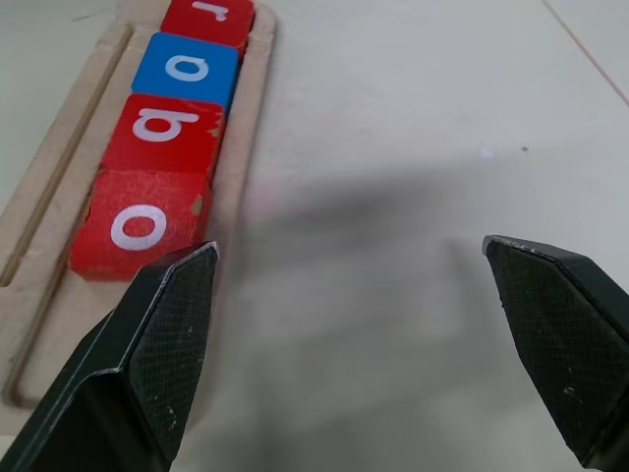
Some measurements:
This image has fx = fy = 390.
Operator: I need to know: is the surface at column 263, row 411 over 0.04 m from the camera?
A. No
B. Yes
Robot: B.
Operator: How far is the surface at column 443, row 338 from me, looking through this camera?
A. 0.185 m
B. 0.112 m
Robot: B.
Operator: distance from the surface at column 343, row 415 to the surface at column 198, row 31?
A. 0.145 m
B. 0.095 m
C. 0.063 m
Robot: A.
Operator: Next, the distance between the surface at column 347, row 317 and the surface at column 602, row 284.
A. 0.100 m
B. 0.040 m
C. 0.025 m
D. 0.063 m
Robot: D.
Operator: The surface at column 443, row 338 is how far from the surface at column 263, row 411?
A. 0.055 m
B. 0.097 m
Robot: A.
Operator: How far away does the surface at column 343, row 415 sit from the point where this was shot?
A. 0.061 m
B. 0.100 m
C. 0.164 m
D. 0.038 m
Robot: B.
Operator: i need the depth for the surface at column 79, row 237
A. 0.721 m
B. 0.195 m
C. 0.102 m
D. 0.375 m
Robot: C.
